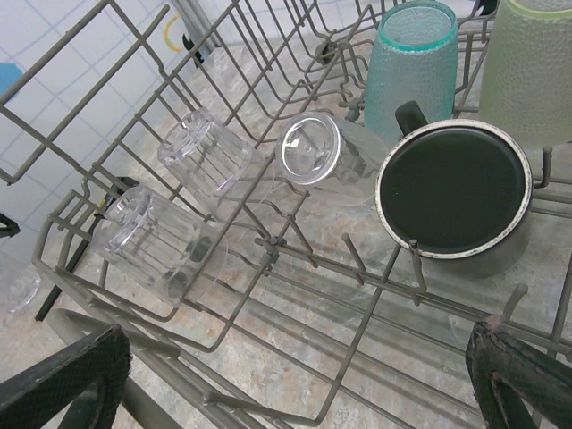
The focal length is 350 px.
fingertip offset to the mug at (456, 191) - right by 0.086 meters / up by 0.002 meters / forward by 0.104 meters
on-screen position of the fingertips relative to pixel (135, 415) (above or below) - above
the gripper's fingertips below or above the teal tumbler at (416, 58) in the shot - below
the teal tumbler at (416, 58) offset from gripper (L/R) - right by 0.083 meters
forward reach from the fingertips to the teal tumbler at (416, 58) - 0.194 meters
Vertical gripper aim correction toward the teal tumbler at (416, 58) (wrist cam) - up
